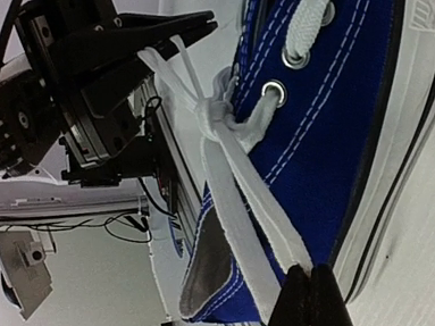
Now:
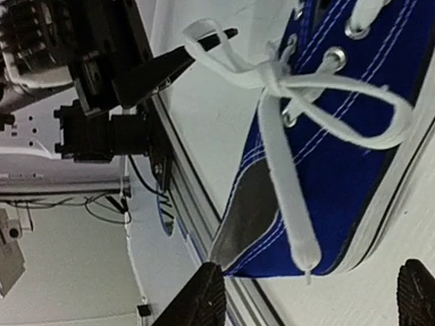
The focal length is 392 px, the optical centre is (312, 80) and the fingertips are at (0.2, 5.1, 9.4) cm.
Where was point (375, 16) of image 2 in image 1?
[314, 39]
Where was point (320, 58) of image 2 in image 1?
[258, 93]
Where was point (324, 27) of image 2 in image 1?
[259, 57]
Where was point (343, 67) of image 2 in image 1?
[284, 104]
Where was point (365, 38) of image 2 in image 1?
[305, 67]
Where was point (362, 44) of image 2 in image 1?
[303, 75]
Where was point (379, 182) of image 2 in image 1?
[347, 228]
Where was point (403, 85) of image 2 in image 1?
[359, 119]
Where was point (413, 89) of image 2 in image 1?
[373, 122]
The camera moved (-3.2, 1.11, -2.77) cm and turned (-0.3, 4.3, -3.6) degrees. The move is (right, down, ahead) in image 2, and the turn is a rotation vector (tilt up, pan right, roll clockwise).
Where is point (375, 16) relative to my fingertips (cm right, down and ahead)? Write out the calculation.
In image 1: (314, 39)
Lens distortion: small
With the camera's turn undone = (314, 39) rotated by (0.3, -4.3, 3.6) degrees = (287, 36)
Shift in x = 287 - 375 = -88 px
Pixels from centre = 287 - 312 = -25 px
Depth = (focal length × move right - pixels from centre × move ahead) / shift = (392 × (-3.2) - (-25) × (-2.77)) / (-88) = (-1254.4 - 69.25) / (-88) = -1323.65 / (-88) = 15.0 cm
Right of the camera = (x - centre x) × depth / focal length = (375 - 312) × 15.0 / 392 = 2.4 cm
Down from the camera = (y - centre y) × depth / focal length = (16 - 80) × 15.0 / 392 = -2.4 cm
Offset = (right, down, depth) - fingertips = (2.4, -2.4, 15.0) - (0.2, 5.1, 9.4) = (2.2, -7.5, 5.6) cm
Between the fingers? no
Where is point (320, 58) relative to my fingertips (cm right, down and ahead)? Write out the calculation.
In image 1: (258, 93)
Lens distortion: small
With the camera's turn undone = (258, 93) rotated by (0.3, -4.3, 3.6) degrees = (227, 87)
Shift in x = 227 - 320 = -93 px
Pixels from centre = 227 - 312 = -85 px
Depth = (focal length × move right - pixels from centre × move ahead) / shift = (392 × (-3.2) - (-85) × (-2.77)) / (-93) = (-1254.4 - 235.45) / (-93) = -1489.85 / (-93) = 16.0 cm
Right of the camera = (x - centre x) × depth / focal length = (320 - 312) × 16.0 / 392 = 0.3 cm
Down from the camera = (y - centre y) × depth / focal length = (58 - 80) × 16.0 / 392 = -0.9 cm
Offset = (right, down, depth) - fingertips = (0.3, -0.9, 16.0) - (0.2, 5.1, 9.4) = (0.1, -6.0, 6.6) cm
Between the fingers? no
